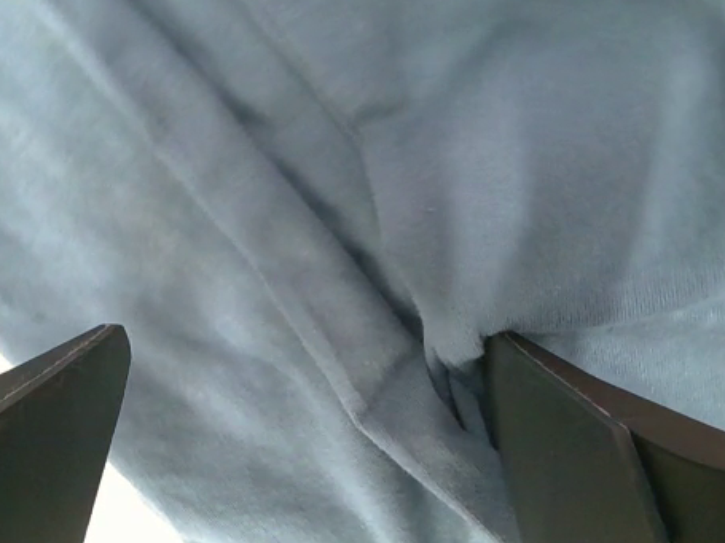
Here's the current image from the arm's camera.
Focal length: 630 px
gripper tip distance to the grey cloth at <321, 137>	49 millimeters
